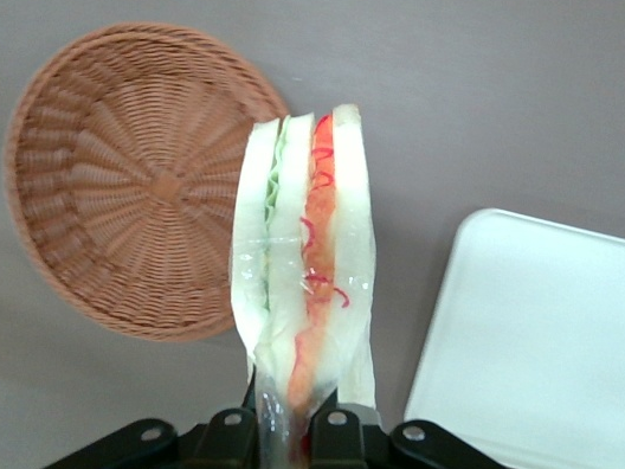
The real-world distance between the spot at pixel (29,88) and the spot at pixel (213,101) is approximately 162 millimetres.
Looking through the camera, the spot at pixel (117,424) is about 545 millimetres away.
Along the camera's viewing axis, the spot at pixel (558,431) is 476 millimetres out.
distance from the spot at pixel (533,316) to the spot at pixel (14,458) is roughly 626 millimetres
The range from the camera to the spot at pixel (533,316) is 456 millimetres.
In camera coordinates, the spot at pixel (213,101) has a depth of 445 millimetres.
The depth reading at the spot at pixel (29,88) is 423 millimetres.
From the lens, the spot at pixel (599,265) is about 438 millimetres away.
